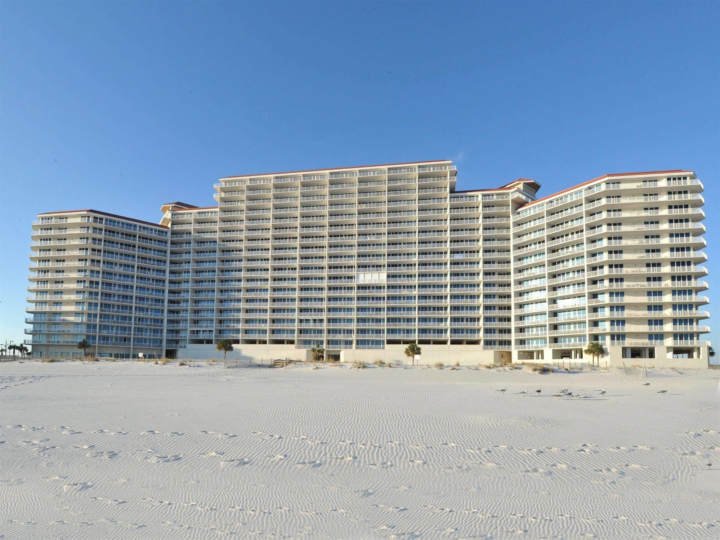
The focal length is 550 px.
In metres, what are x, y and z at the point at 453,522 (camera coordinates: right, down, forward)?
(2.00, 5.41, 11.85)

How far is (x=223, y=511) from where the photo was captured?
40.4 feet

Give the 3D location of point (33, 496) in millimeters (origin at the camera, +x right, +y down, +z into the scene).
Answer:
(-7653, 5316, 12953)

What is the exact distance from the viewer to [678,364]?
77062 millimetres

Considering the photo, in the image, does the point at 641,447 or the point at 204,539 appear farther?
the point at 641,447

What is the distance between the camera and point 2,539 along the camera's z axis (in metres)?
10.6

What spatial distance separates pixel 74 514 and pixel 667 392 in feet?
111

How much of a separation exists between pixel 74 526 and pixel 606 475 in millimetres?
13431

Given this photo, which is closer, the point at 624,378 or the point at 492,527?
the point at 492,527

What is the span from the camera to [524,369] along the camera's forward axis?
5688 centimetres

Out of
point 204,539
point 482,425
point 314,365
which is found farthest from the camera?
point 314,365

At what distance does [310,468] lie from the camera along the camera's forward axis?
51.6ft

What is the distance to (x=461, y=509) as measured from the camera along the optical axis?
12.6 meters

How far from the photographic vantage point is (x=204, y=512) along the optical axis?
12.2m

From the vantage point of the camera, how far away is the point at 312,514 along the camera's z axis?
12180 millimetres

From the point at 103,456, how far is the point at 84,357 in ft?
228

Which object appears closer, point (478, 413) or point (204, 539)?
point (204, 539)

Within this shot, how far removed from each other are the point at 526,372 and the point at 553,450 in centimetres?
3724

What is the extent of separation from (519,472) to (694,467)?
18.2ft

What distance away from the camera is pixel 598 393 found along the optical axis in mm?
32938

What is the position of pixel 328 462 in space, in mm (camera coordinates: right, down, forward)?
(-922, 5668, 16266)

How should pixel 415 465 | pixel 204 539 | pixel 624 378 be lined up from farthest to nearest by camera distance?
pixel 624 378
pixel 415 465
pixel 204 539

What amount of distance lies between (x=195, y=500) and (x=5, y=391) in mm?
24036
